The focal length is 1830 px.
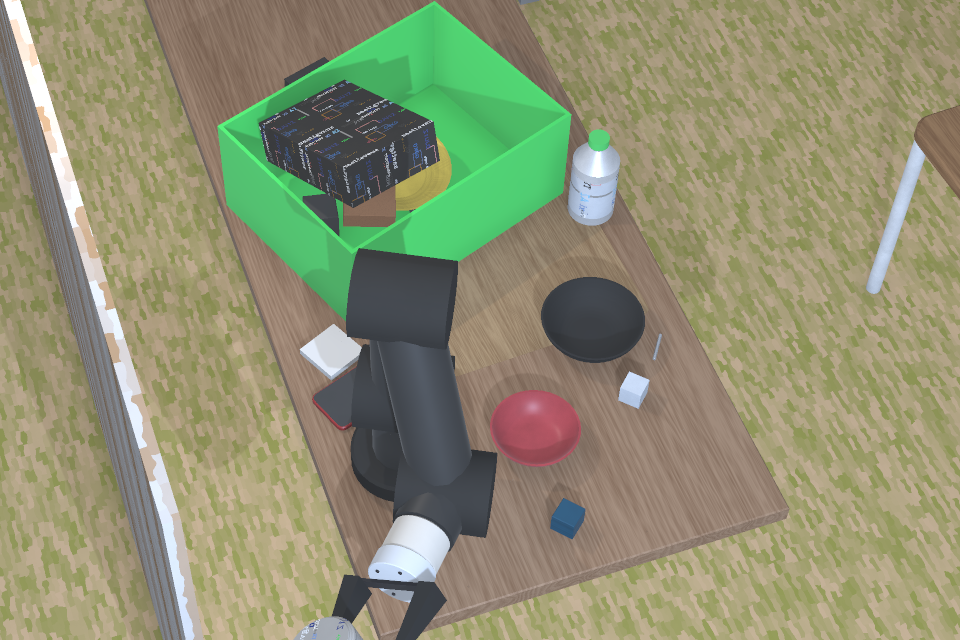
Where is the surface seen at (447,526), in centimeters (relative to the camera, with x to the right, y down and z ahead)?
(-3.9, 25.1, 221.5)

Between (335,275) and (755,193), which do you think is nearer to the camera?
(335,275)

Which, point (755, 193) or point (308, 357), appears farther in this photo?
point (755, 193)

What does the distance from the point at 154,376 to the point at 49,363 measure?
0.200 metres

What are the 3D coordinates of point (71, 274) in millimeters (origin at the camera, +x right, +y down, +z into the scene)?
(-589, -66, 2633)

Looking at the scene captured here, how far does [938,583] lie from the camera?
125.95 inches

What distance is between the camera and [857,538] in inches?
127.89

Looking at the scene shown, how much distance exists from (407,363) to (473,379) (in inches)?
15.25

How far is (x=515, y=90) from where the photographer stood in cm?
267.0

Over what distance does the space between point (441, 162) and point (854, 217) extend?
51.47 inches

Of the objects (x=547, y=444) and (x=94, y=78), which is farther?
(x=94, y=78)

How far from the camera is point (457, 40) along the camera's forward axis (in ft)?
8.937

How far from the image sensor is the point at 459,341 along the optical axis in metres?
2.559

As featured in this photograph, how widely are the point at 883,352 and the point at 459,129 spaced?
1.125 metres

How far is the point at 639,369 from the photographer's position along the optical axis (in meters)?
2.541

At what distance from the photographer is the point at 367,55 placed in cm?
268.8

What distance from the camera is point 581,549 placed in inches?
93.10

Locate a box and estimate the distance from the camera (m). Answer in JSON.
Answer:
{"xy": [349, 142], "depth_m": 2.510}
